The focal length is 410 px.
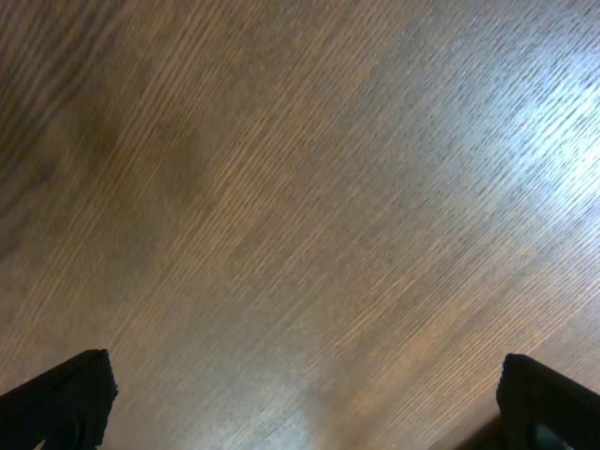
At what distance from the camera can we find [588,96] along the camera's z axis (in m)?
0.189

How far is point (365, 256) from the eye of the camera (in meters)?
0.224

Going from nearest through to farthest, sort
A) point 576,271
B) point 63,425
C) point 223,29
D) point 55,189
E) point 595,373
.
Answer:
point 63,425, point 223,29, point 55,189, point 576,271, point 595,373

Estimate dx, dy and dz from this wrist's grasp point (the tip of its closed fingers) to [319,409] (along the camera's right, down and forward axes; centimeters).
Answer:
(1.3, 8.9, 17.6)

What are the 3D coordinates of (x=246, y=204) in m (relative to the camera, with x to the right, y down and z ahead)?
(-0.027, -0.011, 0.211)

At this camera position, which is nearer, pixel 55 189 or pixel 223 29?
pixel 223 29

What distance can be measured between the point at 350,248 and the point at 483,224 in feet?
0.236

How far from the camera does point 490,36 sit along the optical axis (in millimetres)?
179

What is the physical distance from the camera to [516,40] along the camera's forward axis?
0.590ft

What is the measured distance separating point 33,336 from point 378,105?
241 mm

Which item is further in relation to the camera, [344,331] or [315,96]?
[344,331]

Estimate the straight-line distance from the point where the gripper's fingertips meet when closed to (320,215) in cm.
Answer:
12.6

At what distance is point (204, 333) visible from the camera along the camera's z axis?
0.244 meters

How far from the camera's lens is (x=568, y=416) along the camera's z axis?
0.071m

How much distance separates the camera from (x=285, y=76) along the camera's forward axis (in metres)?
0.186

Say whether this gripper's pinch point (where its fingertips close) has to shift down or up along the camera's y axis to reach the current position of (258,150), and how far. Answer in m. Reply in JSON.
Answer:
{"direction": "up", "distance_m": 0.071}

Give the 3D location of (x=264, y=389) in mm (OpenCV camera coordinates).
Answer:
(-23, 107, 263)

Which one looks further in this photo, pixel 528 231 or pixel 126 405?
pixel 126 405

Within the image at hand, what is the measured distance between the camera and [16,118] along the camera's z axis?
19.3 cm

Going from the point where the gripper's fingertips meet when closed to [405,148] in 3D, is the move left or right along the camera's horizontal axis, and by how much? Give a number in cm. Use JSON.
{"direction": "right", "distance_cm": 5.2}

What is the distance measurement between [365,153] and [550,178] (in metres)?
0.097

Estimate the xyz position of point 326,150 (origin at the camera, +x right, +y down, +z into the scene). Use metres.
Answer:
(0.013, -0.037, 0.200)

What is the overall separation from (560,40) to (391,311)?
160 millimetres

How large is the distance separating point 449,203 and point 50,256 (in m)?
0.218

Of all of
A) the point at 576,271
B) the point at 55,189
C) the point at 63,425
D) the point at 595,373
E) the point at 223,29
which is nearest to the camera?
the point at 63,425

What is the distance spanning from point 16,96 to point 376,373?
0.249 meters

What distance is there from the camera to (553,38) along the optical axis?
0.179m
